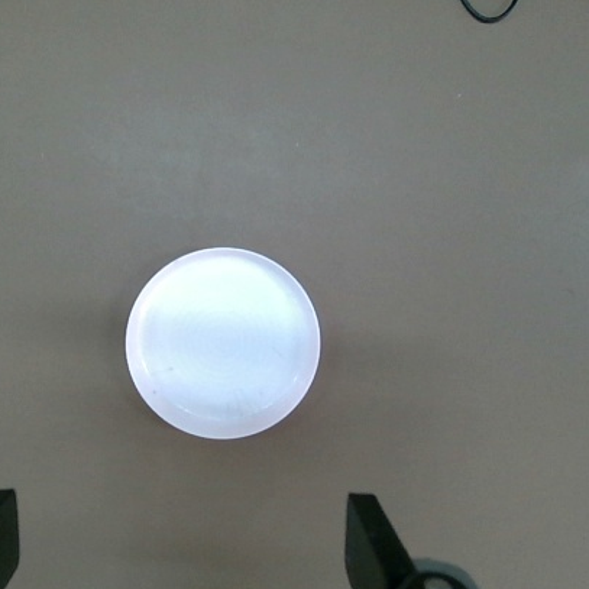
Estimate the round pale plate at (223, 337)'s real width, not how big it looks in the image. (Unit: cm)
18.5 centimetres
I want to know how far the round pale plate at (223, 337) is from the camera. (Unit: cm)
54.9 centimetres
